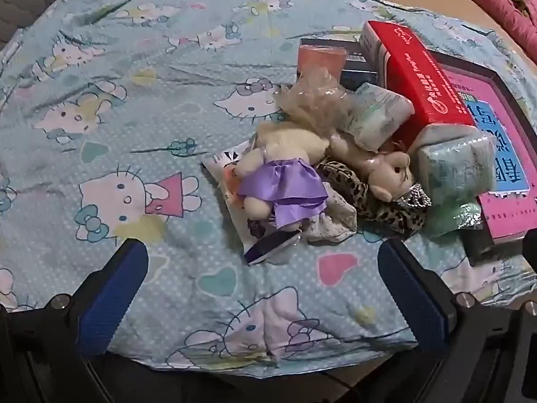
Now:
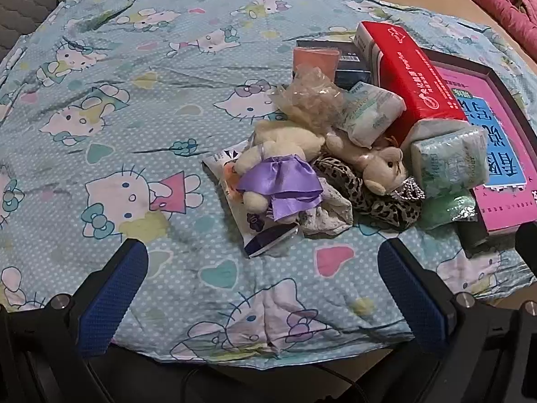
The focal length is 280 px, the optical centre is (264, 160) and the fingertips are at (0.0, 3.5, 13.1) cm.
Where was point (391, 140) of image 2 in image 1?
[398, 144]
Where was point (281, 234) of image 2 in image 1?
[283, 241]
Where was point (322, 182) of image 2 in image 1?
[326, 187]
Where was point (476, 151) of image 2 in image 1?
[484, 158]
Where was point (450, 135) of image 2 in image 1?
[459, 141]
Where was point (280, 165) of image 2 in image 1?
[283, 170]
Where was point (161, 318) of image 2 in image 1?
[157, 326]
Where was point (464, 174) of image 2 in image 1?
[472, 181]
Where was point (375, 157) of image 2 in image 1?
[382, 162]
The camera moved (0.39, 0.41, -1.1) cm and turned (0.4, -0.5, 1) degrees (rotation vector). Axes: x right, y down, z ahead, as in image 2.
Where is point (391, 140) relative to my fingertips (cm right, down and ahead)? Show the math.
Same point in image 1: (398, 144)
Lens distortion: too large to triangulate
Depth: about 22.8 cm
Right of the camera: about 11.2 cm
Down from the camera: about -1.8 cm
From the fingertips = (right, down, depth) - fingertips = (11.2, -1.8, 22.8) - (0.0, 3.5, 13.1) = (11.2, -5.3, 9.7) cm
Would closing now pinch that exact spot? no
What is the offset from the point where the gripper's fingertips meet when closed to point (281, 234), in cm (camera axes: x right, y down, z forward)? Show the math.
Same point in image 1: (283, 241)
Lens distortion: small
Corrected for the turn = (283, 241) rotated by (-0.4, 0.5, -1) degrees = (287, 243)
Shift in y = 243 - 234 = 9 px, too small to triangulate
Depth: about 21.9 cm
Right of the camera = (x - centre x) * depth / focal length = (281 - 264) * 21.9 / 280 = 1.3 cm
Down from the camera = (y - centre y) * depth / focal length = (234 - 160) * 21.9 / 280 = 5.8 cm
From the fingertips = (right, down, depth) - fingertips = (1.3, 5.8, 21.9) - (0.0, 3.5, 13.1) = (1.3, 2.3, 8.8) cm
Would closing now pinch that exact spot? no
